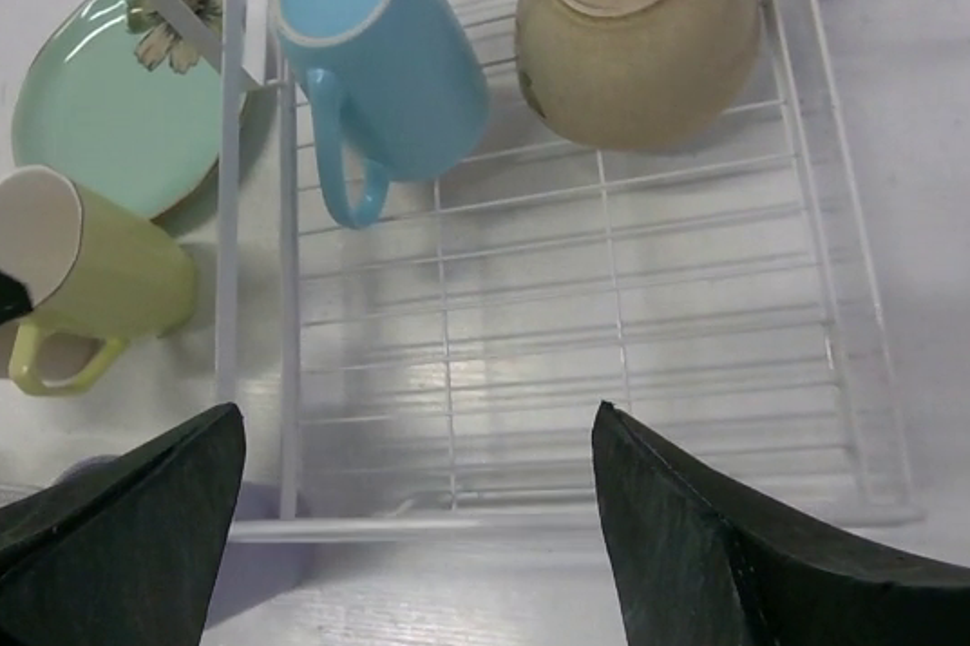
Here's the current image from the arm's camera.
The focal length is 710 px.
The picture puts the smooth blue cup @ (380, 51) at a depth of 291mm.
The horizontal offset in the image from the tool tip to the smooth blue cup @ (380, 51) is 21mm to the left.
In this image, the rounded tan cup @ (636, 24) sits on the gripper's right.
Looking through the camera, the rounded tan cup @ (636, 24) is about 290mm away.
